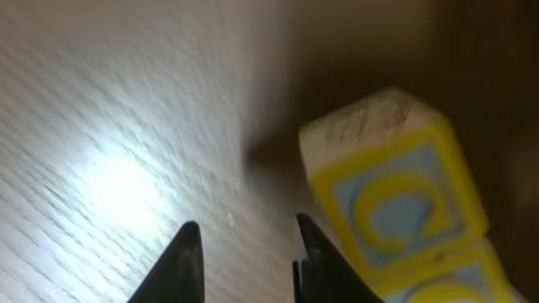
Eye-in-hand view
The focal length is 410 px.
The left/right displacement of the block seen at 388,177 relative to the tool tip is 3.2 cm to the right.
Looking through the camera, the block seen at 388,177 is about 8.5 cm away.
